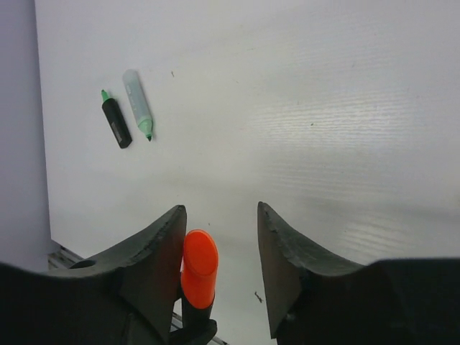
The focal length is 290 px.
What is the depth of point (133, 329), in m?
0.071
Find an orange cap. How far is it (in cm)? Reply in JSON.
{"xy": [199, 267], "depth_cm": 13.1}
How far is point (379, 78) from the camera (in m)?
0.200
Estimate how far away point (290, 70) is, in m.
0.242
